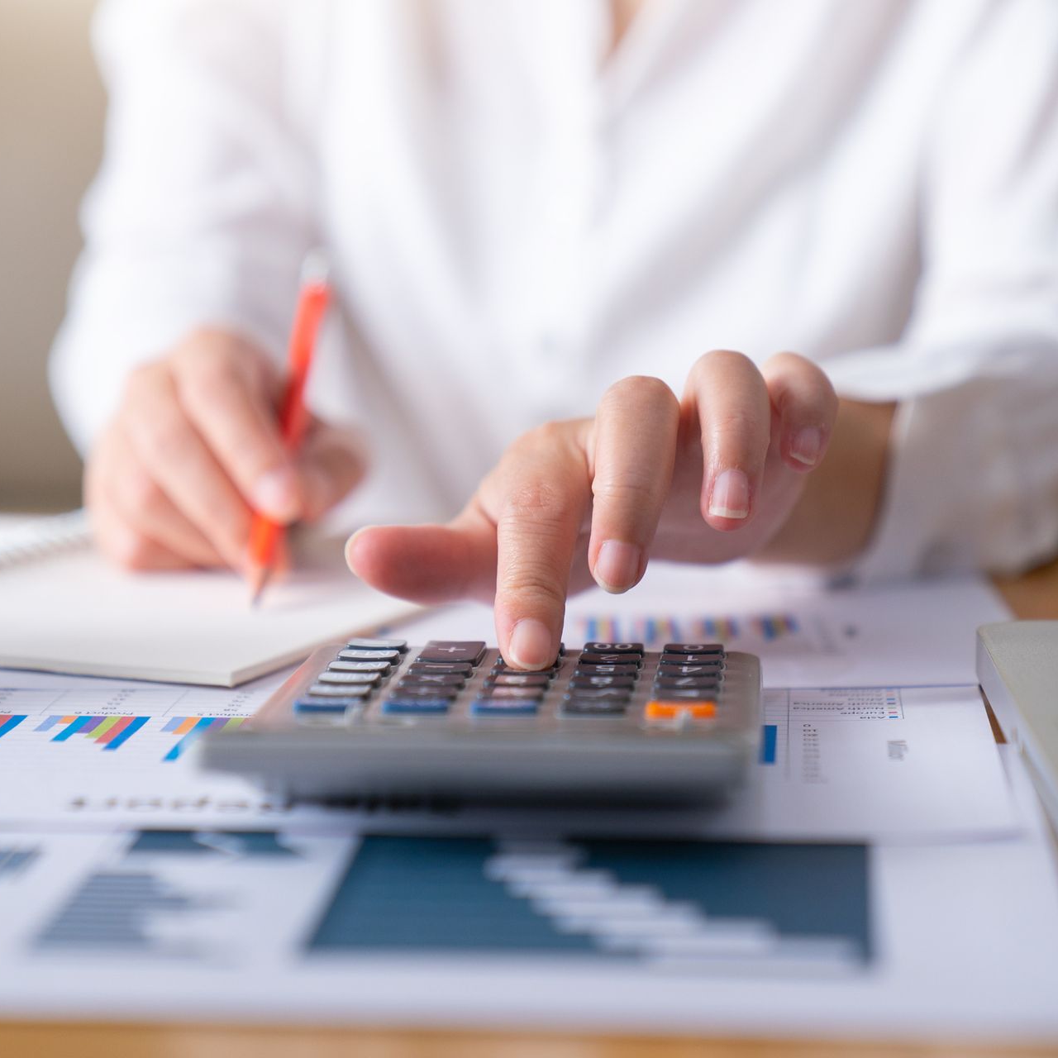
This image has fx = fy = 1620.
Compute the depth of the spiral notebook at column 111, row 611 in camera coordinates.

Approximately 55.3 cm.

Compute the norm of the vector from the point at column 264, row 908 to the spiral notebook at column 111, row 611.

25.7 cm or so.

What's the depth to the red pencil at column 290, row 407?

66.7 cm from the camera.

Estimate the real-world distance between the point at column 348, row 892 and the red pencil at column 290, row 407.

They're about 37.0 cm apart.

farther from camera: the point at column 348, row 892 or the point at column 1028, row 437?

The point at column 1028, row 437, it's more distant.

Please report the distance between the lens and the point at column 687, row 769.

The camera is 33.4 cm from the point at column 687, row 769.

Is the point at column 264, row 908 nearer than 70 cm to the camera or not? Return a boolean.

true

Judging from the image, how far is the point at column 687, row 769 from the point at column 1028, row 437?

Best guess: 36.0 cm.

